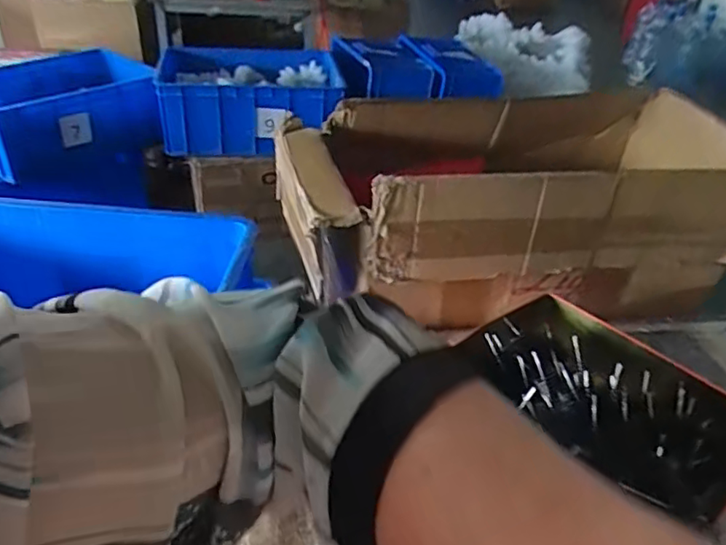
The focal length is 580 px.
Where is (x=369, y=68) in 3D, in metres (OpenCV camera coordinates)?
(0.021, -0.661, 1.893)

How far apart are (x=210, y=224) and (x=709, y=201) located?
24.04 inches

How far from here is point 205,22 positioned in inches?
84.76

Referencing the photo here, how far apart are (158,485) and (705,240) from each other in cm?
70.2

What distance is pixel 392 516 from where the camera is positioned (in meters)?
0.153

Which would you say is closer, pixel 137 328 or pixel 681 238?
pixel 137 328

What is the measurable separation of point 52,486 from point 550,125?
2.700 feet

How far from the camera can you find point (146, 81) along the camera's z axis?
1929 mm

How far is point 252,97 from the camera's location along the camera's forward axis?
187.1 centimetres

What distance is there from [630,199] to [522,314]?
0.170 meters

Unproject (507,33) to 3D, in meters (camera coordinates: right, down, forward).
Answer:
(0.624, -1.035, 2.529)

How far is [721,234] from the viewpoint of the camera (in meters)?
0.690

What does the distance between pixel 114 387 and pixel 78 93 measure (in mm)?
2006

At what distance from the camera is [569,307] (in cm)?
66.1

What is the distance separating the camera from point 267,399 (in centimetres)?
19.8

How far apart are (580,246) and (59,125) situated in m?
1.753

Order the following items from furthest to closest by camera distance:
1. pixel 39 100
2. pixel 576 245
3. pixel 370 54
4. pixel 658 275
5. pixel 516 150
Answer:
pixel 370 54 > pixel 39 100 > pixel 516 150 > pixel 658 275 > pixel 576 245

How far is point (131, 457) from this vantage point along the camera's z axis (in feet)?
0.579

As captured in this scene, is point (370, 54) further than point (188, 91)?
Yes

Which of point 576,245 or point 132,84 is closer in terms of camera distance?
point 576,245

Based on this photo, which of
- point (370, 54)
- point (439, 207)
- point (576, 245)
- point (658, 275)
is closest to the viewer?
point (439, 207)

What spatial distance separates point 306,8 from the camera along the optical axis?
2.370m

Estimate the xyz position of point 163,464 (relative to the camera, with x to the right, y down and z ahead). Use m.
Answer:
(-0.062, 0.060, 0.180)
